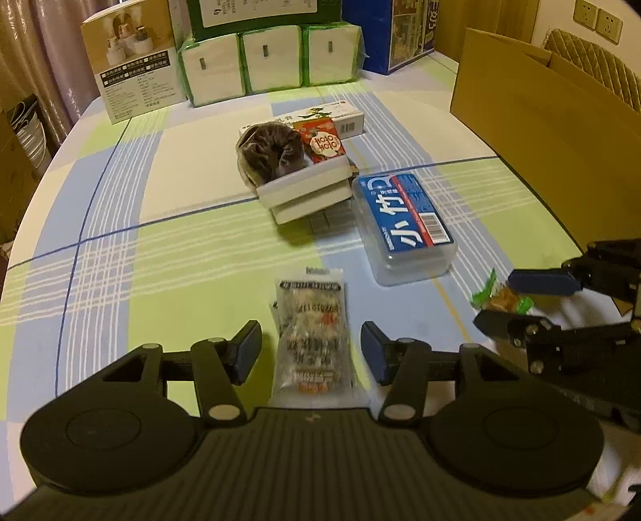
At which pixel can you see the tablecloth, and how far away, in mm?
(120, 249), 219 mm

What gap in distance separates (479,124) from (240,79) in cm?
31.5

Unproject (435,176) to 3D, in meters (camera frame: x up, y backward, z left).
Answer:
(0.075, -0.265, -0.118)

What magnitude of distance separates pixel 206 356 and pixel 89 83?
1.526 meters

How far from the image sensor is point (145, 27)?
0.265 meters

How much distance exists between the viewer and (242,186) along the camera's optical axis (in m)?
0.258

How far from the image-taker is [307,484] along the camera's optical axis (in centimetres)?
4.1

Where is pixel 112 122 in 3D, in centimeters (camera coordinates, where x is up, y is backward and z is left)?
(20.5, -35.5, 31.0)

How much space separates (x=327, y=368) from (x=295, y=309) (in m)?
0.034

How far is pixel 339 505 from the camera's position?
0.036m

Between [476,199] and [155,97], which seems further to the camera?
[155,97]

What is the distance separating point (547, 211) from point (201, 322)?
0.333m

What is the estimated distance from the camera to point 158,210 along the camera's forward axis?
24.4 cm

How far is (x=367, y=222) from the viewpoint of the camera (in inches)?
7.76

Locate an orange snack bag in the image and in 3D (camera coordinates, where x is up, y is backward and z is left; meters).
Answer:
[323,140], at (0.104, -0.260, -0.009)

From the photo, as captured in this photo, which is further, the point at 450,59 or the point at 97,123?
the point at 450,59

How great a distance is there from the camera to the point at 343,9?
1.183 feet

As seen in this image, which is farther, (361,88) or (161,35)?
(361,88)

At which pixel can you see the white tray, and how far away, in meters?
(299, 186), 0.185 meters

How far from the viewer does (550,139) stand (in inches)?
8.14

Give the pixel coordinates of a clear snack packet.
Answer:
(311,341)
